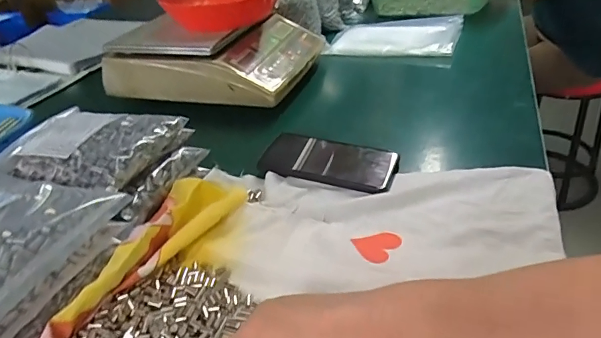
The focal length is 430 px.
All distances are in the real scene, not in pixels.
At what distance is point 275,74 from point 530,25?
1004mm

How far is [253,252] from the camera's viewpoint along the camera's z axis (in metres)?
0.419

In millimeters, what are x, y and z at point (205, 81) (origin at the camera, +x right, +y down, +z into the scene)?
(-146, -134, 665)

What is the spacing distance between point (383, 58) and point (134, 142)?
0.543m

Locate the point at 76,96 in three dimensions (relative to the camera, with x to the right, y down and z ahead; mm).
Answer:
(-465, -151, 899)

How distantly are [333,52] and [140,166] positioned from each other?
1.793ft

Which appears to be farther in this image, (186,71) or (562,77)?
(562,77)

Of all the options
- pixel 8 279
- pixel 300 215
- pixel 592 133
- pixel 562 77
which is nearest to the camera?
pixel 8 279

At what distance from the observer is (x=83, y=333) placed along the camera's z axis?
344 millimetres

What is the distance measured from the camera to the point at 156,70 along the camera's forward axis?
27.00 inches

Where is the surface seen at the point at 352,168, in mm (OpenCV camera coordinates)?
(61, -1, 510)

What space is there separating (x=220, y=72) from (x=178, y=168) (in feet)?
0.718

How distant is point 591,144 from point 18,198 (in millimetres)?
1750

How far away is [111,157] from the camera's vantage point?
0.419m

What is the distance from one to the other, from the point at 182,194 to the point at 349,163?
0.198 m

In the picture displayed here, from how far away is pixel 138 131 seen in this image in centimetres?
46.5

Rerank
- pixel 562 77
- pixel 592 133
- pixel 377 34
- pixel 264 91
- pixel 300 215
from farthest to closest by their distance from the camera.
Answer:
pixel 592 133 > pixel 562 77 > pixel 377 34 > pixel 264 91 > pixel 300 215

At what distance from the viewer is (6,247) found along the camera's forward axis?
311mm

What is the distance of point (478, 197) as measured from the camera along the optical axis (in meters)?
0.456

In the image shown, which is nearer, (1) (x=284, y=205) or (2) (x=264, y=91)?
(1) (x=284, y=205)

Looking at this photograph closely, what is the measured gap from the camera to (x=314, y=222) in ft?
1.469

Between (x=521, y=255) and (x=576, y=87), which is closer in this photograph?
(x=521, y=255)

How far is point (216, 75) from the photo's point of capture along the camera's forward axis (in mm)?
653
